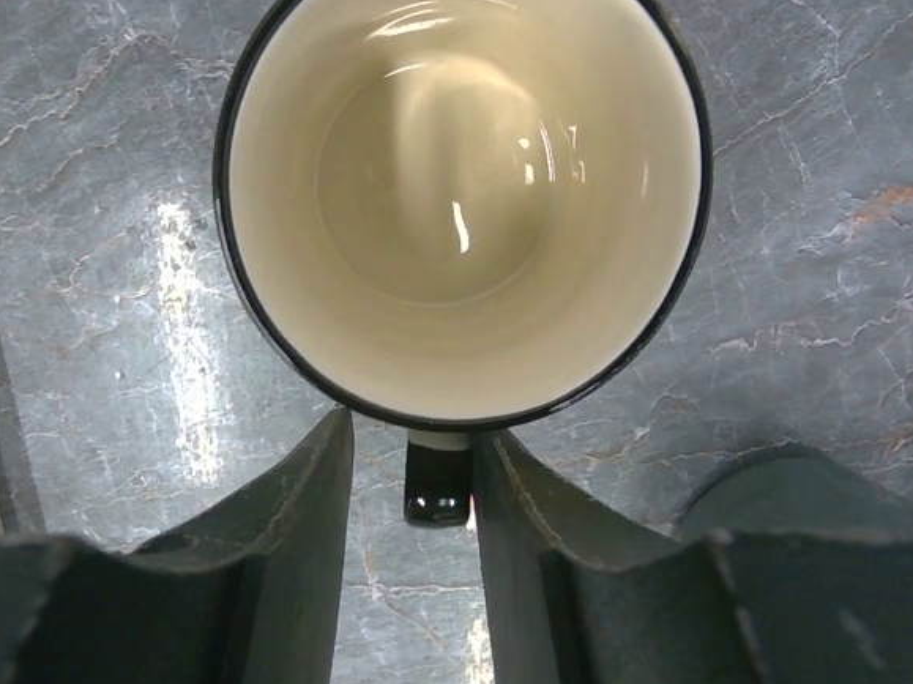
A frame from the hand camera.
The remaining forward travel before the fingers are even with the mug is 65 millimetres.
The straight-line distance between the gripper tips and the black handle is 17 millimetres.
Aligning the TCP with the mug requires a shift to the right.
